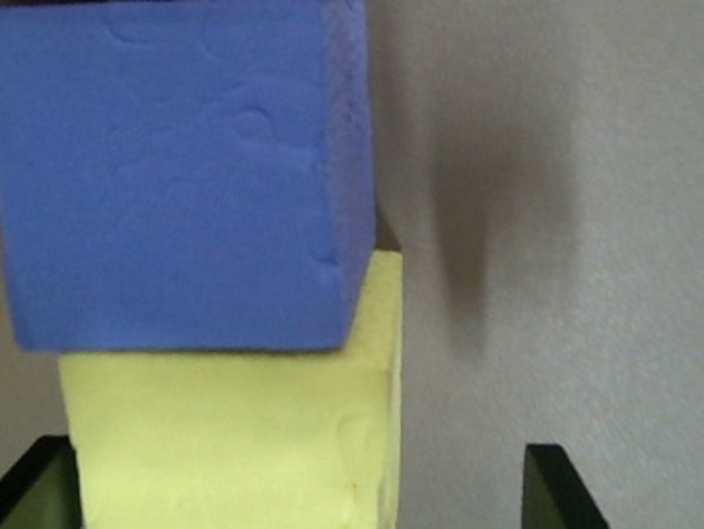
If you covered the half of the photo that does show the purple foam cube at pixel <174, 170>, which half would stay visible, right or left?
=> right
Would the purple foam cube at pixel <174, 170> have a bigger row number than the yellow foam cube at pixel <238, 491> in an image array where row 0 is the top?
=> no
If the picture loses rows of pixels from its top, does the purple foam cube at pixel <174, 170> outlast the yellow foam cube at pixel <238, 491>?
=> no
